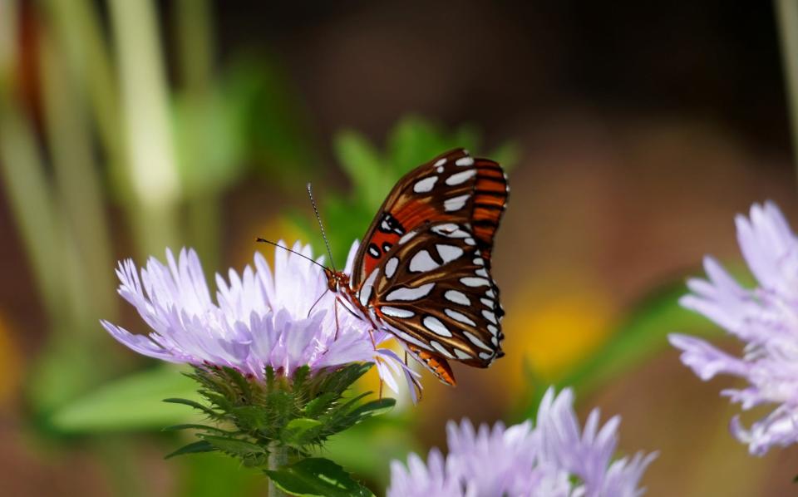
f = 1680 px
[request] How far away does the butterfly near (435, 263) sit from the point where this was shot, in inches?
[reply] 13.2 inches
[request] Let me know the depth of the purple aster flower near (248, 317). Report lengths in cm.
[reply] 31.0 centimeters
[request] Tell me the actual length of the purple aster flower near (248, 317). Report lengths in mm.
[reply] 55 millimeters
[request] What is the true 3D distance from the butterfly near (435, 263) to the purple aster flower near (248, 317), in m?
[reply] 0.043 meters
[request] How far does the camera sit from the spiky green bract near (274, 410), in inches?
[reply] 11.5 inches
